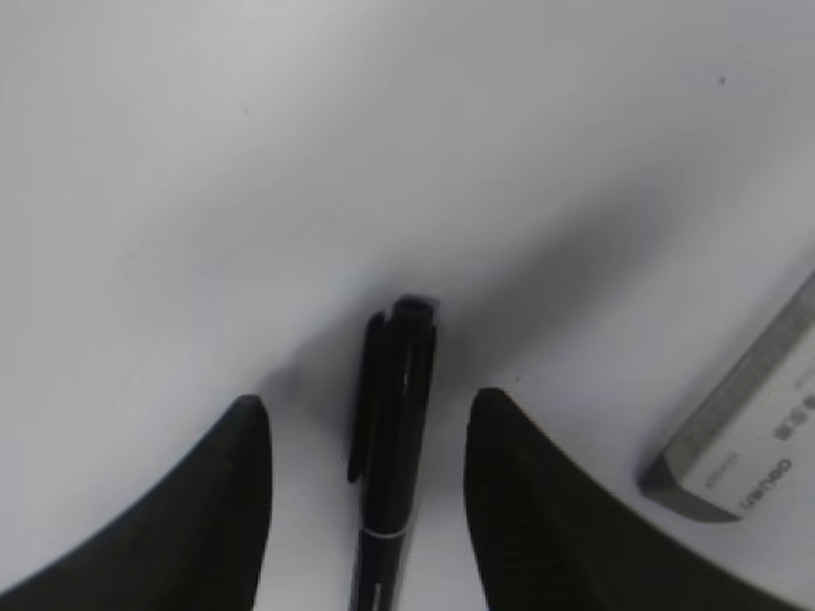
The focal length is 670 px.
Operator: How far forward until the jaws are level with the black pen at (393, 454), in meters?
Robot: 0.006
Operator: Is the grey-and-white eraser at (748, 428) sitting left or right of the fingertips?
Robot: right
